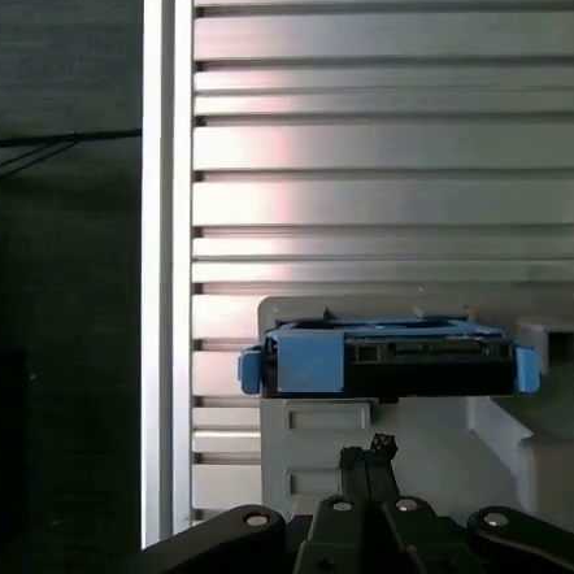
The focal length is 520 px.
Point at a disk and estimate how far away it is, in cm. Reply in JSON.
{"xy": [387, 356], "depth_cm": 20.4}
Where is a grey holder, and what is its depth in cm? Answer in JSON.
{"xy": [307, 451], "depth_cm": 34.8}
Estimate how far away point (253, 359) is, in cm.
19.6
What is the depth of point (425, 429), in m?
0.348
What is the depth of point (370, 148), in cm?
36.1
